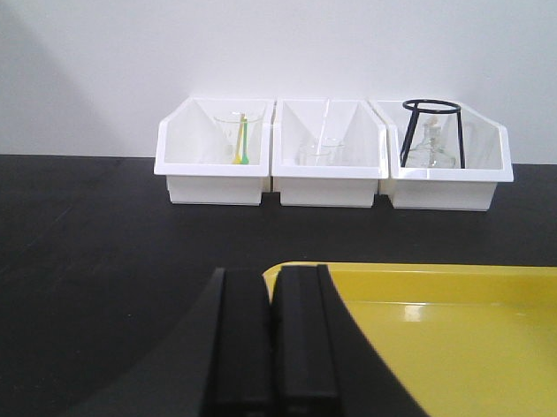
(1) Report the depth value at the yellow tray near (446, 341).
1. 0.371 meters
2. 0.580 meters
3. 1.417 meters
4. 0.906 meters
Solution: 1.
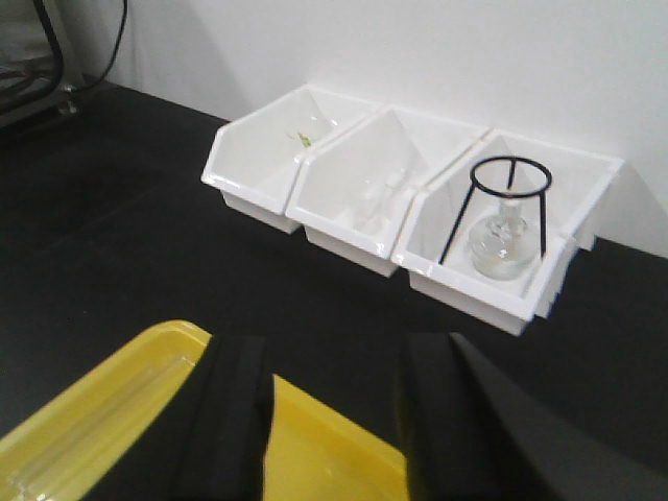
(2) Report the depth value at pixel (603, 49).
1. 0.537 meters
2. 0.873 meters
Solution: 1.
